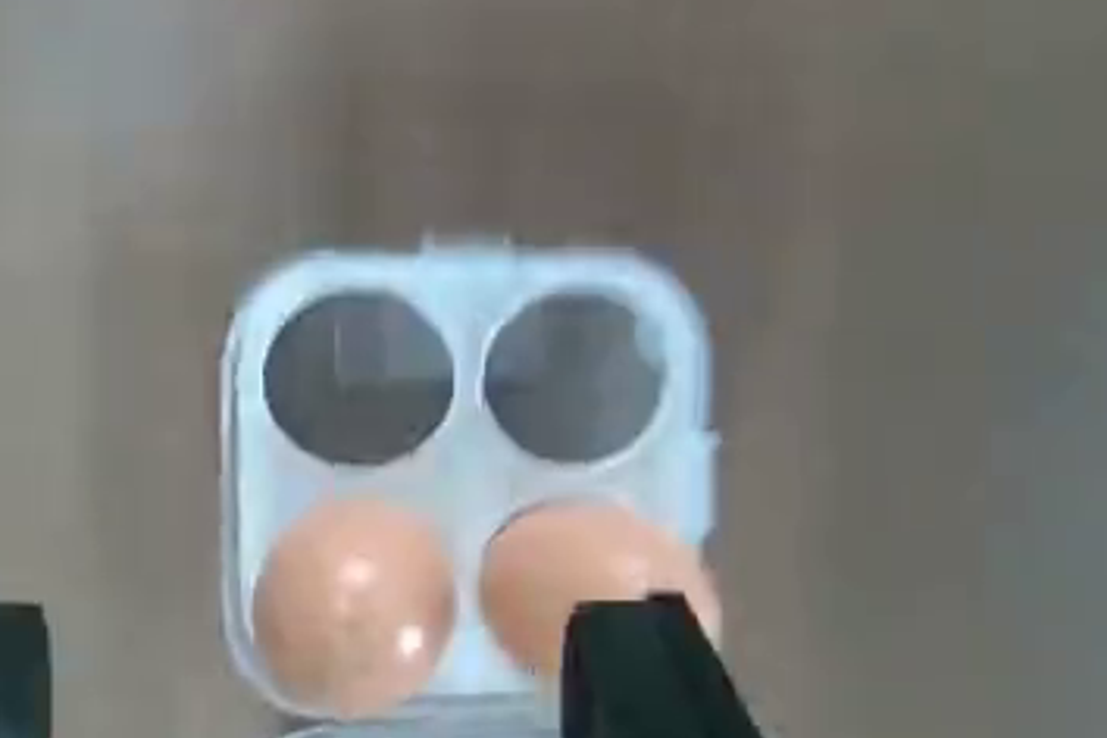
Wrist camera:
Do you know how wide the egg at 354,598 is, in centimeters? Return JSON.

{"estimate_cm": 4}

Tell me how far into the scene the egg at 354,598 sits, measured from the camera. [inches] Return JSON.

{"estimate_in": 9}

